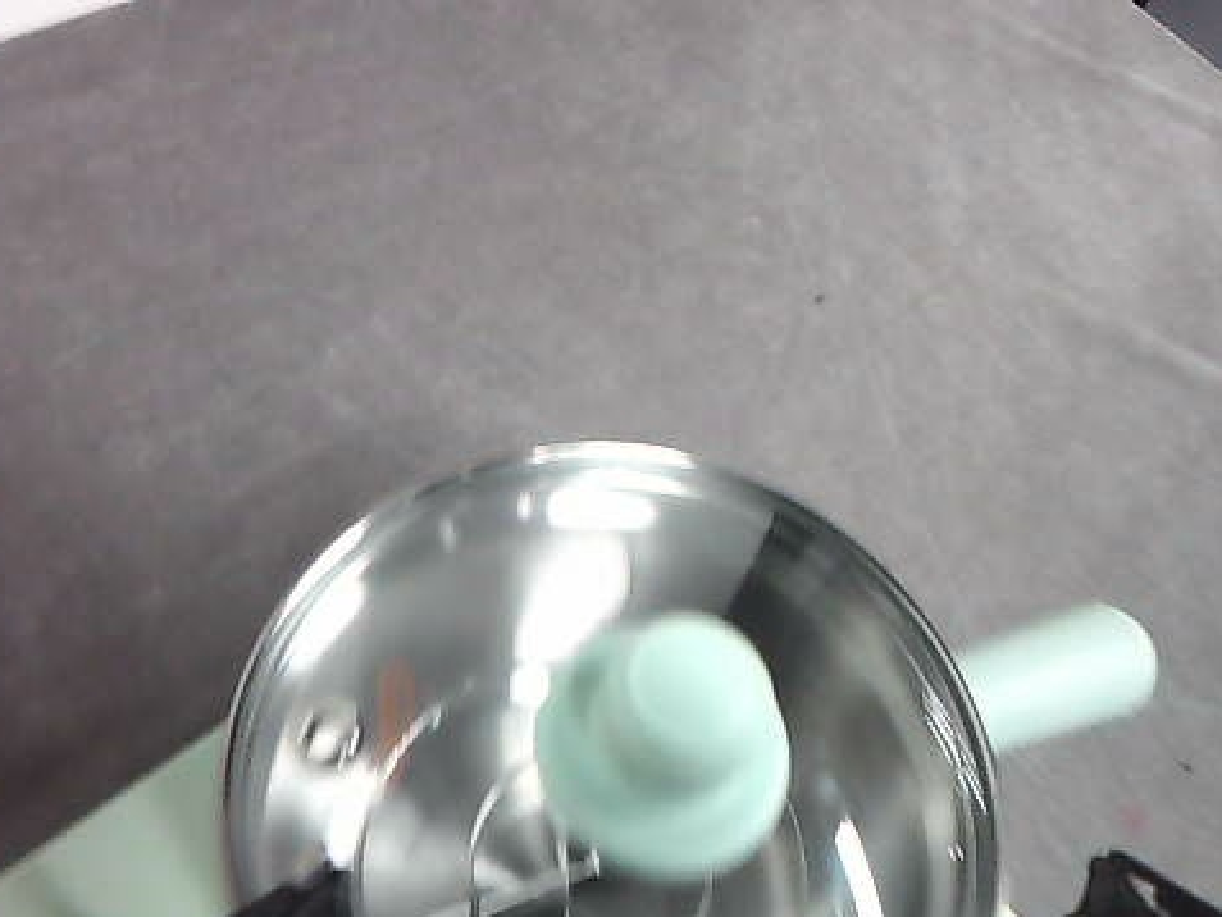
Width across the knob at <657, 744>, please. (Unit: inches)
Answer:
1.8 inches
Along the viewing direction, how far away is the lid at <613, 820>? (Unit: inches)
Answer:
8.2 inches
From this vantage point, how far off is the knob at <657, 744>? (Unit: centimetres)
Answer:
19.9 centimetres
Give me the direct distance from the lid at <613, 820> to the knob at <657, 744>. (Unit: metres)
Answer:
0.020 metres
